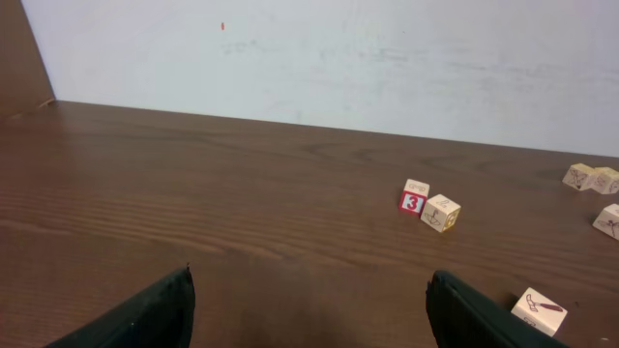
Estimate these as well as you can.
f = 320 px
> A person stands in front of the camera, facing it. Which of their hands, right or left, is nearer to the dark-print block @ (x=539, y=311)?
left
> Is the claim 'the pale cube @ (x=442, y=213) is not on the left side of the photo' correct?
yes
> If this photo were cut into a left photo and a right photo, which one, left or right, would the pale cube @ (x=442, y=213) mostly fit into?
right
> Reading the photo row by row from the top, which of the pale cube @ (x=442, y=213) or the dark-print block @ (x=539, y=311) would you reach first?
the pale cube
